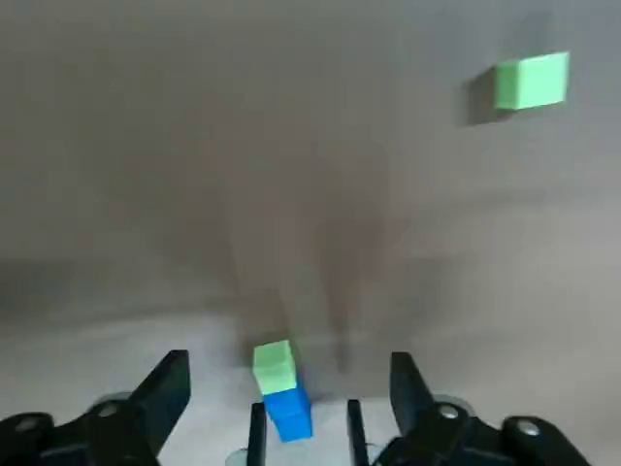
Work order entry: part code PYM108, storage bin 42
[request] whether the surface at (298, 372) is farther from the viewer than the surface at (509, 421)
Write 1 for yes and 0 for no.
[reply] 1
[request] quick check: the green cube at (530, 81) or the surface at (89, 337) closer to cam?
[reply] The green cube at (530, 81)
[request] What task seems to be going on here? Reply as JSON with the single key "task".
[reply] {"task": "handling or stacking coloured blocks with a gripper"}
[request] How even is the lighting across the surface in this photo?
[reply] The lighting is uneven, with soft dark shadows and brighter patches across the grey surface.
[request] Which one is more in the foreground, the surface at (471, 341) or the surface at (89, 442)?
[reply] The surface at (89, 442)
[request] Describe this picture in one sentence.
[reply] Two light green blocks and a blue block are on a plain greyish surface, with black gripper parts along the bottom edge and one green block off by itself at the upper right.
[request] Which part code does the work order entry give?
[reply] The part code given is PYM108.
